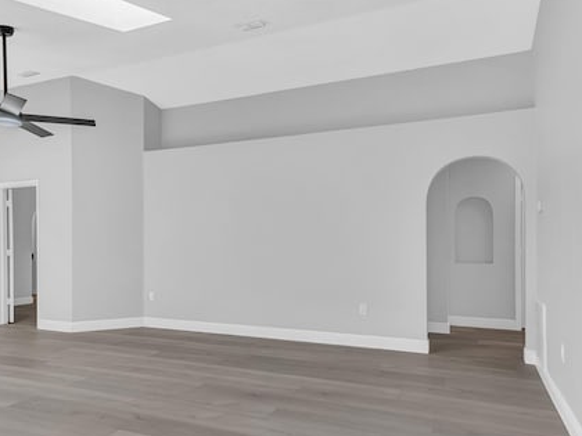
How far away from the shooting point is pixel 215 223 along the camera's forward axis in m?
5.88

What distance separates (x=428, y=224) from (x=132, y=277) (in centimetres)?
422

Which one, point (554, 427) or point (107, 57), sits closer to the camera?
point (554, 427)

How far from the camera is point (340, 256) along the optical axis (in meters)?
5.14

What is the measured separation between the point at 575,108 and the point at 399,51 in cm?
268

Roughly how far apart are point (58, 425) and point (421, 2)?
4.54m

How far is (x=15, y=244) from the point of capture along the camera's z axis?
26.8ft

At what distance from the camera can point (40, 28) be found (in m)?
4.48

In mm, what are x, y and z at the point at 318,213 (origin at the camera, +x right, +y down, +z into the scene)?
(330, -42, 5281)

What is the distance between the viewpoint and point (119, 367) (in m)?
4.21

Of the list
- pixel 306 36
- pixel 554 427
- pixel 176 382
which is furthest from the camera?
pixel 306 36

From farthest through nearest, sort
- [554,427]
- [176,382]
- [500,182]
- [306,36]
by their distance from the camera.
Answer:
[500,182] > [306,36] > [176,382] > [554,427]

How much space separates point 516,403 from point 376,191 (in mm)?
2601

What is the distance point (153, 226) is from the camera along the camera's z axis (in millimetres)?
6311

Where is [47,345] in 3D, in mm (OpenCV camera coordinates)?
(-2920, 1538, 5152)

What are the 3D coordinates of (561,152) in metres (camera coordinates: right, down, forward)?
(1.90, -0.45, 3.04)

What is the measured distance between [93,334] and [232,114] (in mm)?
3552

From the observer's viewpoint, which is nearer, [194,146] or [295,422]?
[295,422]

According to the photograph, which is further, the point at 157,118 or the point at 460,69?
the point at 157,118

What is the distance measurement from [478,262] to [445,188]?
141 cm

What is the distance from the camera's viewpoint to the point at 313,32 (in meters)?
4.69

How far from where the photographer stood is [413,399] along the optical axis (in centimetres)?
329

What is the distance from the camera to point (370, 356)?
4.58m
